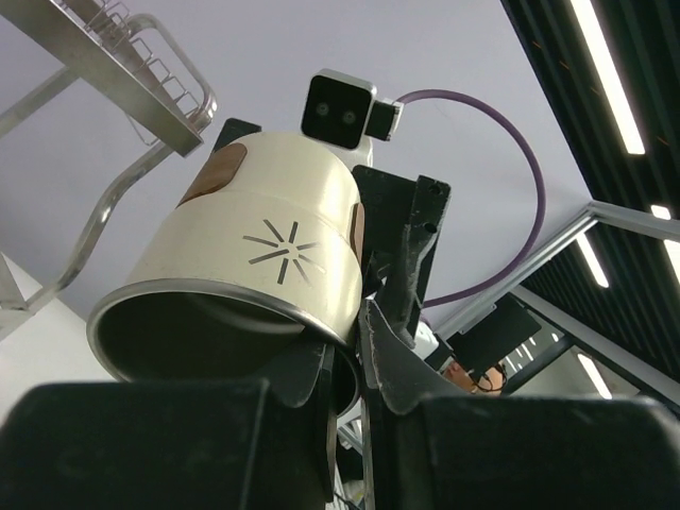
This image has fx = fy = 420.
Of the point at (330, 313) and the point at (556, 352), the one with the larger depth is the point at (556, 352).
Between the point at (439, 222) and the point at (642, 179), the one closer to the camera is the point at (439, 222).
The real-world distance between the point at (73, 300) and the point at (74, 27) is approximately 0.55 m.
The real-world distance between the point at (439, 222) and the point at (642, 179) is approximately 2.56 m.
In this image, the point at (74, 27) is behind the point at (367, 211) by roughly 0.05 m.
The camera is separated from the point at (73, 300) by 0.71 m.
